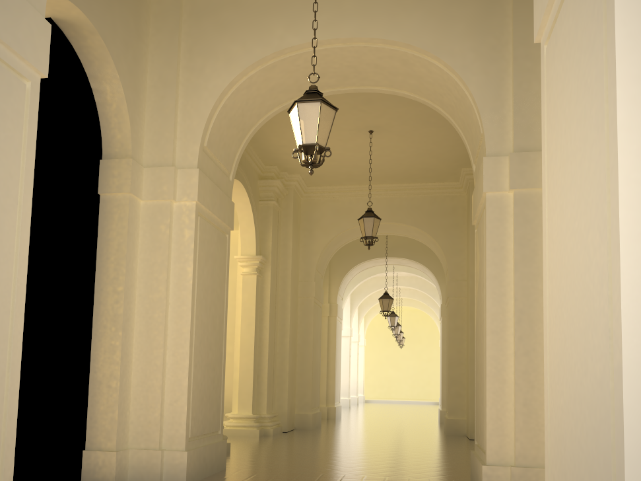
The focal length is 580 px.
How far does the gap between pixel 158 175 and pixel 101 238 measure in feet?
3.56

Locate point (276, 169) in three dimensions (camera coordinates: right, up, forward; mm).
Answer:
(-1087, 1732, 14860)

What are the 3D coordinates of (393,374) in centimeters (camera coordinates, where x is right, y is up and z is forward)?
(523, -960, 4062)

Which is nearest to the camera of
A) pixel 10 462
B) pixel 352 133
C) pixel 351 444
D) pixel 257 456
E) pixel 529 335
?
pixel 10 462

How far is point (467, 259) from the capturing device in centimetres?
1512

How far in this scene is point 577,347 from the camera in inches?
109

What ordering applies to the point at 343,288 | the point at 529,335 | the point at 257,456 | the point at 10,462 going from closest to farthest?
the point at 10,462, the point at 529,335, the point at 257,456, the point at 343,288

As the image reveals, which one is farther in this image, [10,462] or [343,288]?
[343,288]

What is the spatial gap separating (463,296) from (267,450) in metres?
7.05

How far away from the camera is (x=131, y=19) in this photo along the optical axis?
25.1 feet

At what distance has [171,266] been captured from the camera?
7.42 meters

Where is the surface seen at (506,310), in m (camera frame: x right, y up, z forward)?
(2.13, -0.81, 6.61)

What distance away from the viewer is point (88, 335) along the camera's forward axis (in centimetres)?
689

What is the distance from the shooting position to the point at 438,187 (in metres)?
15.7

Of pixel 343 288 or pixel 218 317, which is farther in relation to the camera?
pixel 343 288

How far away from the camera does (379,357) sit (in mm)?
41092

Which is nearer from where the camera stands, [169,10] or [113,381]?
[113,381]

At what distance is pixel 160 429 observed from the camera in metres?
6.87

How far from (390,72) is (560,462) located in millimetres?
6423

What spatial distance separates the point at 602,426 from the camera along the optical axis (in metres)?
2.34

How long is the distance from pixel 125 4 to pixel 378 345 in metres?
36.0

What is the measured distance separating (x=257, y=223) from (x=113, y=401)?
7.87m

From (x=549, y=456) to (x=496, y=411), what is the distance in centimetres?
320
